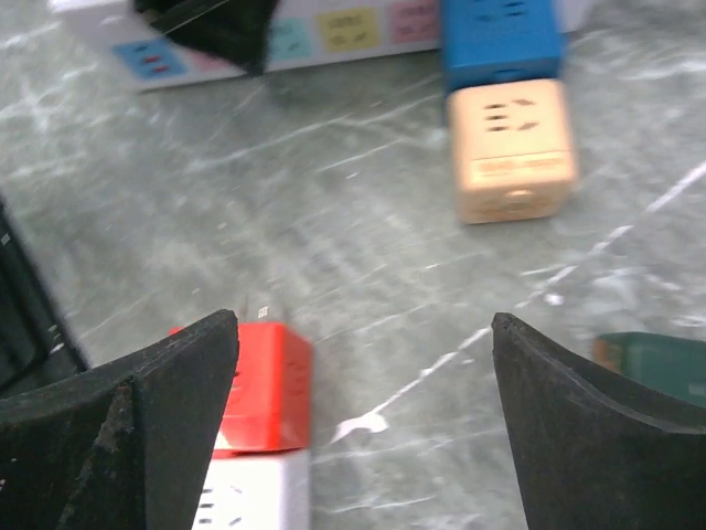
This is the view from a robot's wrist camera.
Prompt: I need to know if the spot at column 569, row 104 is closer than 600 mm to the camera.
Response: Yep

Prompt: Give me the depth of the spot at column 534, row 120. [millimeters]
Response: I'd estimate 234 mm.

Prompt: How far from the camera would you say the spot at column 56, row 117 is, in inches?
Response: Estimated at 13.7 in.

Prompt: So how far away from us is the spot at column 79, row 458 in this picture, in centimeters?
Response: About 7.5 cm from the camera.

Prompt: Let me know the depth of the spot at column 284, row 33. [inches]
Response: 11.4 in from the camera.

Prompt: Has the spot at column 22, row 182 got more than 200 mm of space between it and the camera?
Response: Yep

